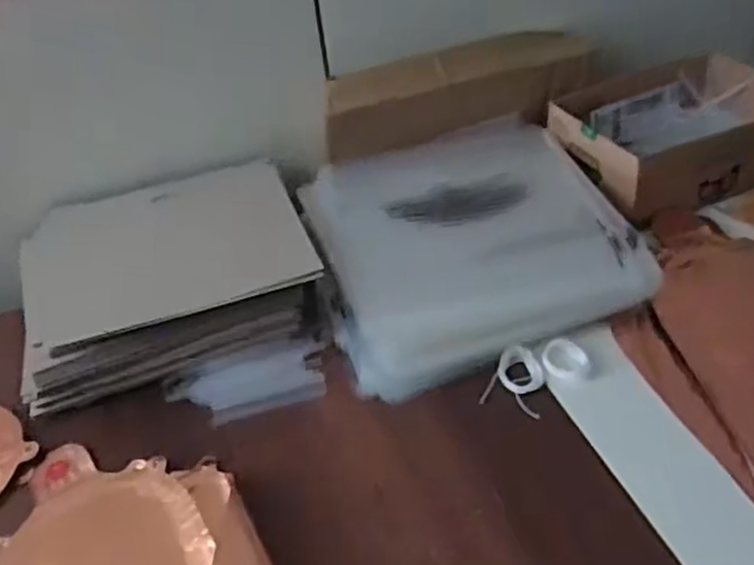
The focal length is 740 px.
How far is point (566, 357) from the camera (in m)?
0.502
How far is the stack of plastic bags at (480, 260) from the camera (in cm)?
58.6
